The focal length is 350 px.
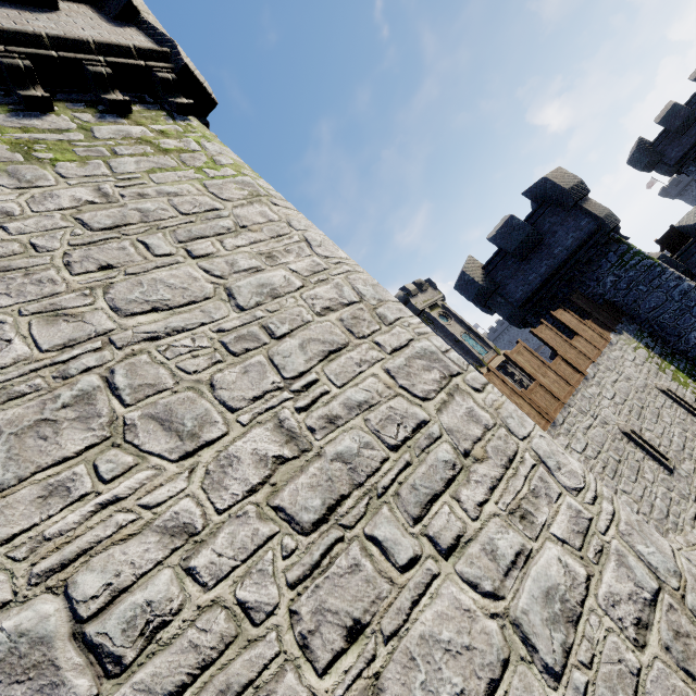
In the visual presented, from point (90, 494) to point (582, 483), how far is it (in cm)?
393

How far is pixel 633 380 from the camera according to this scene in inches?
470

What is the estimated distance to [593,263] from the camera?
1535 centimetres

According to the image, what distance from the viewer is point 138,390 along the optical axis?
2625 millimetres

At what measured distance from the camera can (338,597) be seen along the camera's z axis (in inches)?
84.3

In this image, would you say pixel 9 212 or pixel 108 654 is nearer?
pixel 108 654

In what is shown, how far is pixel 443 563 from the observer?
2438 millimetres

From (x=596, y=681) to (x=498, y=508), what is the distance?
3.58 feet

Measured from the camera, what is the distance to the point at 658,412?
11.1 metres

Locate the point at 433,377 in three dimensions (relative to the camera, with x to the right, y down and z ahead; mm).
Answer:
(876, 307, 3570)

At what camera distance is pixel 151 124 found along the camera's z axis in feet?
17.7

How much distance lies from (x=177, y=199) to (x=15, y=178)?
61.9 inches

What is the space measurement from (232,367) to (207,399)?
369mm

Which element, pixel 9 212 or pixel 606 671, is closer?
pixel 606 671

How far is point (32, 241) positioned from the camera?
10.7 ft

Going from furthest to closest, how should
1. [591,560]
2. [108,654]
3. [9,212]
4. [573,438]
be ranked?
[573,438]
[9,212]
[591,560]
[108,654]

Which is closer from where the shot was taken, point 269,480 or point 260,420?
point 269,480

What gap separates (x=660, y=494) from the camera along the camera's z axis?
8.95 m

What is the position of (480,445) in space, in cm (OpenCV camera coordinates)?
(121, 89, 319)

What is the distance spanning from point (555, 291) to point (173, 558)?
18.1 metres

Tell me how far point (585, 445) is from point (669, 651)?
798 centimetres

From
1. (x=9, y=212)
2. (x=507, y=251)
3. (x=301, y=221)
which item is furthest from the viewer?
(x=507, y=251)

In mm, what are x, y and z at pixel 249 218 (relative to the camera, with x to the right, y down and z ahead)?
(-1270, -1678, 4492)
